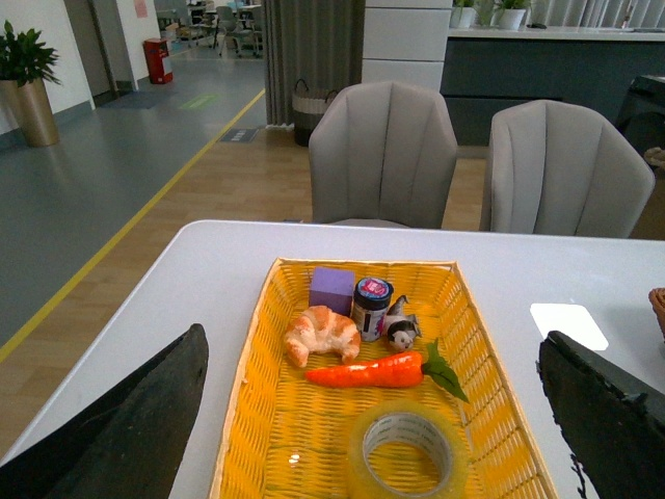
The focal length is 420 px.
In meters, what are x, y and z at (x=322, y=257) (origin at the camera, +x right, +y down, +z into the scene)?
(-0.018, 0.004, 0.772)

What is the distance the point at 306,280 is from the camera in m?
0.63

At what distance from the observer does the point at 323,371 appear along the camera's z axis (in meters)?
0.49

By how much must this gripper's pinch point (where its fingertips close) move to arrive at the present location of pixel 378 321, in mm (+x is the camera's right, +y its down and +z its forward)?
(51, 65, 435)

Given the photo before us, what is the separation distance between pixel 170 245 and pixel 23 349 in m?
1.18

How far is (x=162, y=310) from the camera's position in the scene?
2.088 feet

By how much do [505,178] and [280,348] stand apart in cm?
79.0

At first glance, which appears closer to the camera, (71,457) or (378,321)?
(71,457)

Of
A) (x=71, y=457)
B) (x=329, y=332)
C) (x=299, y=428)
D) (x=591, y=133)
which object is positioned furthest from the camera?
(x=591, y=133)

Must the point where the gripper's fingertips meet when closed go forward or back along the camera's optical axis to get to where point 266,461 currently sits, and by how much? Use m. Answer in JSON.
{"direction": "forward", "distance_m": 0.309}

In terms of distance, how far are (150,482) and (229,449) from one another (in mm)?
321

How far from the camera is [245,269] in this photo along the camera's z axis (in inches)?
28.89

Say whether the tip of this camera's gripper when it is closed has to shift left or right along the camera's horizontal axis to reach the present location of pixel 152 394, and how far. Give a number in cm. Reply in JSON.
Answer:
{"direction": "left", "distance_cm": 4.2}

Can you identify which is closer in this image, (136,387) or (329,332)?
(136,387)

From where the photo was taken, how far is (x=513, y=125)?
1098mm

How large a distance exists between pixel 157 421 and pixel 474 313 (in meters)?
0.51

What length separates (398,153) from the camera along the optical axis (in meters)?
1.31

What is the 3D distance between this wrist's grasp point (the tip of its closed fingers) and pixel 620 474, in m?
0.06

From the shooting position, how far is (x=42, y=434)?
1.488ft

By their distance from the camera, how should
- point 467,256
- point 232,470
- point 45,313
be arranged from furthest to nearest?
1. point 45,313
2. point 467,256
3. point 232,470

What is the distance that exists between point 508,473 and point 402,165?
1057mm

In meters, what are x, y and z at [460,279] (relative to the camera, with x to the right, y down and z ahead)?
(0.183, 0.034, 0.589)

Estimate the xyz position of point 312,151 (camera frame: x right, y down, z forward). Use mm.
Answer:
(-62, -322, 1288)

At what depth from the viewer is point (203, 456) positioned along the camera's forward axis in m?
0.43

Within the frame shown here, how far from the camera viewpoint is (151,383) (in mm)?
77

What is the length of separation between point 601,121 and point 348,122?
709mm

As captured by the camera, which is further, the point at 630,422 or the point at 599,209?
the point at 599,209
